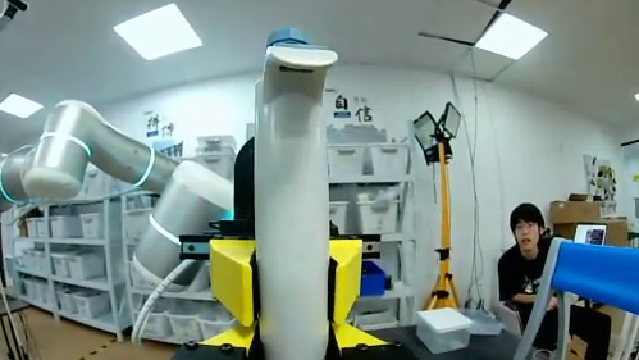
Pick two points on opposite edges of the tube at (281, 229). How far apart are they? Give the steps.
Actual size ≈ 2.2 cm
Opposite edges: (255, 228), (327, 231)
Size in the image = √((327 − 255)² + (231 − 228)²) = 72 px
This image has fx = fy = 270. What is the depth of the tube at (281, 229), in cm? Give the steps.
Distance from the camera = focal length × actual size / size in the image = 270 × 2.2 / 72 = 8.2 cm
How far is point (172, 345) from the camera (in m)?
2.03
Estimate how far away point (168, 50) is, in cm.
185.0
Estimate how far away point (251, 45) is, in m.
2.04
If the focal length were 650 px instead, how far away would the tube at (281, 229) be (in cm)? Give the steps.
Distance from the camera = focal length × actual size / size in the image = 650 × 2.2 / 72 = 19.9 cm
